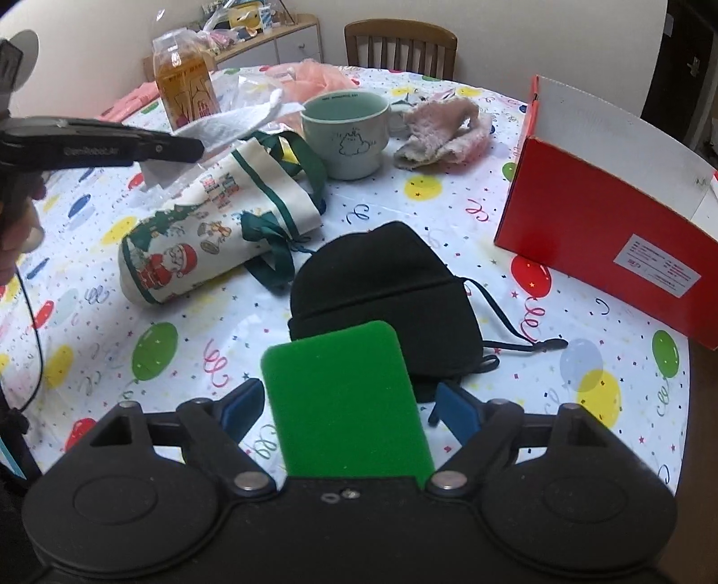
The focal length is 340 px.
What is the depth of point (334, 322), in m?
0.210
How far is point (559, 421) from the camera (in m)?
0.076
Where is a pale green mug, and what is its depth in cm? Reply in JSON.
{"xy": [347, 135], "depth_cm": 27.4}
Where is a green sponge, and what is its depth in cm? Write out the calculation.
Pixel: (346, 399)
Edges: (277, 434), (414, 397)
Apparent size = sqrt((414 - 277)**2 + (434 - 397)**2) = 142 px
Real size ~ 5.6 cm
Depth = focal length * real size / apparent size = 340 * 5.6 / 142 = 13.4 cm
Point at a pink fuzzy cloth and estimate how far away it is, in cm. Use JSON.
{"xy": [444, 130], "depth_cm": 31.2}
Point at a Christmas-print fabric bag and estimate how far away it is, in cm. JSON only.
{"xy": [215, 224], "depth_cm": 24.3}
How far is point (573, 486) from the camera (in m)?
0.047
